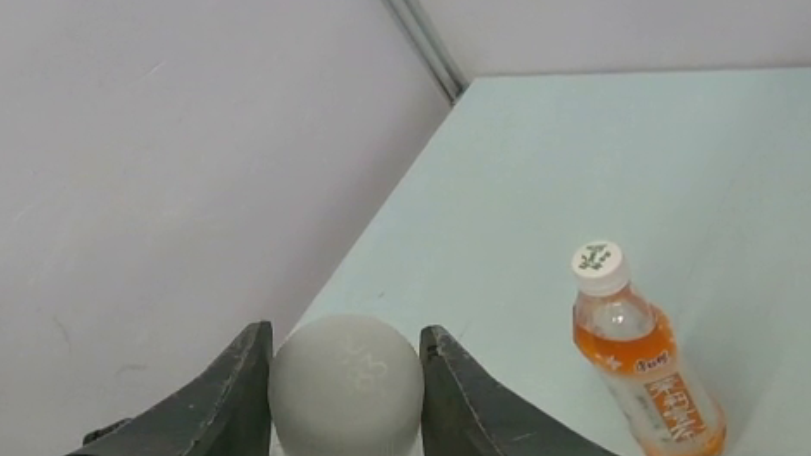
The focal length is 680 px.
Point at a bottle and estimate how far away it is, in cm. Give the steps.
Location: (623, 334)
Edge pixels: (606, 379), (673, 337)
Apparent span = √((673 − 606)² + (379 − 337)²) = 79 px
Physical span ≈ 4.9 cm
Distance from the camera = focal length × physical span ÷ apparent span = 680 × 4.9 ÷ 79 = 42.2 cm
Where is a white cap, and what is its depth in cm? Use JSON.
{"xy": [347, 373], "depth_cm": 13.5}
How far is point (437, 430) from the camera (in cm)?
11.6
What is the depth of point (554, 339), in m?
0.636
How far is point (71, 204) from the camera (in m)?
0.725
